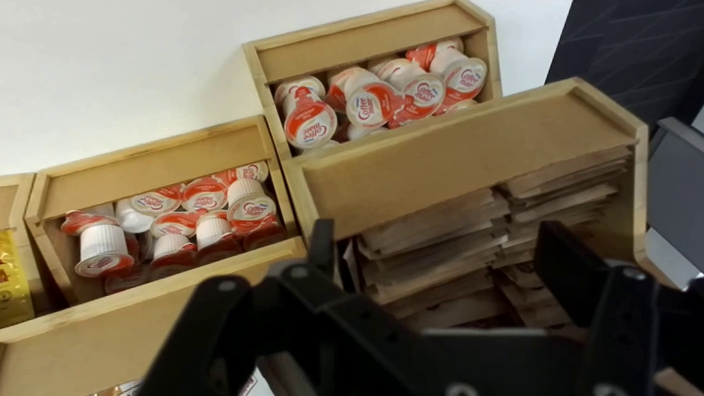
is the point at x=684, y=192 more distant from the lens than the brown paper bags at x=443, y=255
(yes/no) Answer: yes
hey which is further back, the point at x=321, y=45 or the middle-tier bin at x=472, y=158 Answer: the point at x=321, y=45
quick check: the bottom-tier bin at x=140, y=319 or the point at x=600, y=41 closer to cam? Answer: the bottom-tier bin at x=140, y=319
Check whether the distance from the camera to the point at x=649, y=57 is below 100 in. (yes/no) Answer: yes
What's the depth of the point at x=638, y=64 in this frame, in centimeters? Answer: 170.3 cm
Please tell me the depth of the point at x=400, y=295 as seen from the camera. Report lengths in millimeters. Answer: 197 mm
